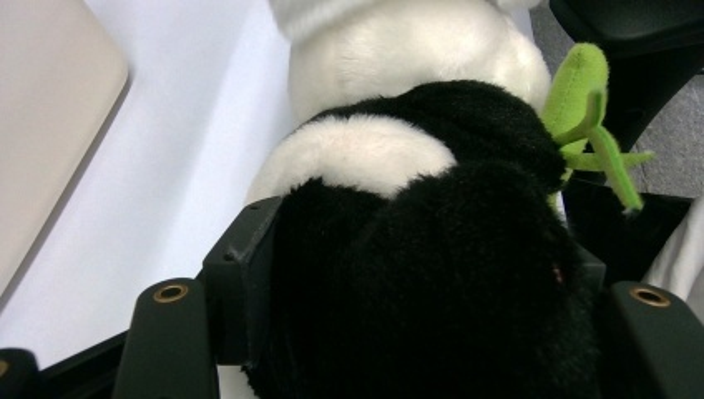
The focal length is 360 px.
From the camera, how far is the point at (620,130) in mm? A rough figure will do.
Estimated at 386 mm.

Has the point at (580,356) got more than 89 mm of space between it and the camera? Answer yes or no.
no

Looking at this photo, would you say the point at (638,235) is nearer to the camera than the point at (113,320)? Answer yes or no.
no

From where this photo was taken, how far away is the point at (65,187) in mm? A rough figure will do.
It's about 254 mm away.

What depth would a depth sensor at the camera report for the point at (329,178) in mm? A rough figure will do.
Close to 94 mm.

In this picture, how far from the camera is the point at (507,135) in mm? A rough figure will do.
Around 109 mm.

